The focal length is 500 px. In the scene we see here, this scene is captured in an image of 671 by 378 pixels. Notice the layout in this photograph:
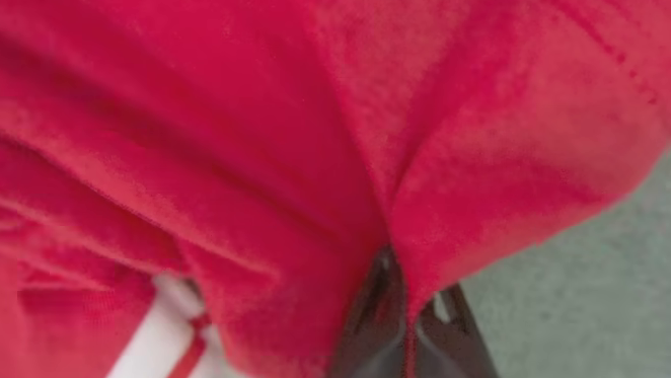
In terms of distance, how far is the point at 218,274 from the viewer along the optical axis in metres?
0.100

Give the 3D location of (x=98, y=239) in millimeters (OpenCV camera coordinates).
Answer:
(-45, 10, 101)

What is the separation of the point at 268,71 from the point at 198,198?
27 mm

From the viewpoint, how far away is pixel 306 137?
9.6cm

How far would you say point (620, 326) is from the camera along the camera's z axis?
107 millimetres

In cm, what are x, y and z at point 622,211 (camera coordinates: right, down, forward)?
(5.9, 0.4, 9.5)

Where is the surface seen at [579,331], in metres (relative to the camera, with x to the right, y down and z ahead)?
(0.057, 0.034, 0.108)

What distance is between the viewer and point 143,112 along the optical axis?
0.320 ft

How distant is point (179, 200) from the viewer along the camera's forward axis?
0.096 m

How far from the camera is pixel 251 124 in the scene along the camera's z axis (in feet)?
0.319

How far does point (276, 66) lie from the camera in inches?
3.68

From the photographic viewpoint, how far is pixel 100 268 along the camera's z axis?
0.109 metres

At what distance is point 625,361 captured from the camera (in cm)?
11.0
